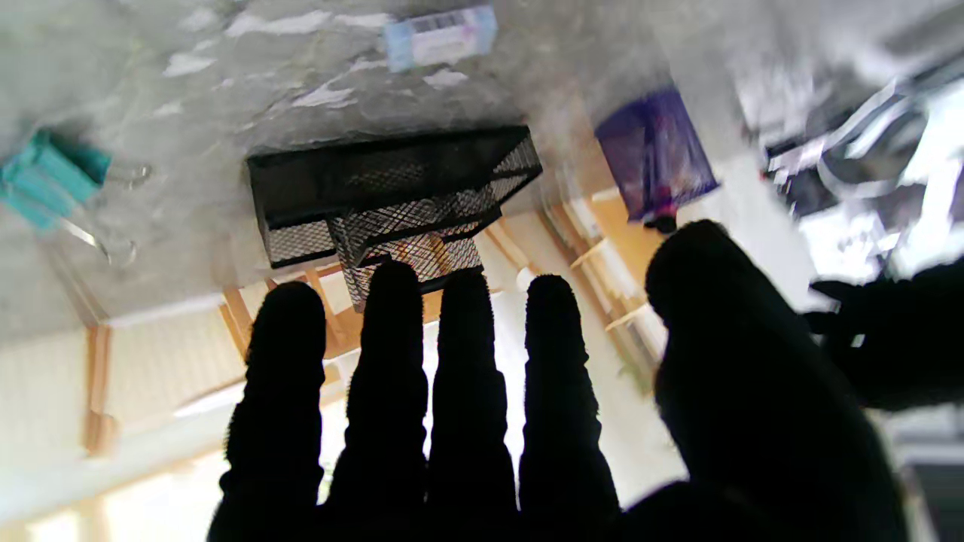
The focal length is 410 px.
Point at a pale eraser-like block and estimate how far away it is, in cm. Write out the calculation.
Pixel: (441, 37)
Edge pixels: (385, 50), (497, 27)
Apparent size = sqrt((497 - 385)^2 + (50 - 27)^2) = 114 px
Physical size ≈ 5.6 cm
Distance from the camera = focal length * physical size / apparent size = 410 * 5.6 / 114 = 20.1 cm
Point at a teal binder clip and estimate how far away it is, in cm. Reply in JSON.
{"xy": [44, 178], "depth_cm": 17.4}
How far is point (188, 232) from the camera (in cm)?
30.6
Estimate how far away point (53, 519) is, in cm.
38.3
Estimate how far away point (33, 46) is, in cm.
12.9
